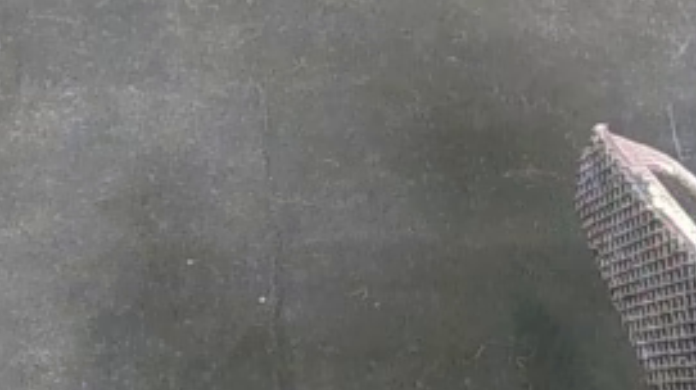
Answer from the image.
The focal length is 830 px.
The camera sees the spot at [50, 270] at a depth of 7.3 in.
The depth of the spot at [663, 203] is 4.2 in.
In the comparison between the spot at [548, 83] and the spot at [111, 188], the closer to the camera is the spot at [111, 188].
The distance from the camera to the spot at [145, 85] comes out to 8.3 in.
The spot at [247, 124] lies at roughly 8.3 in from the camera.
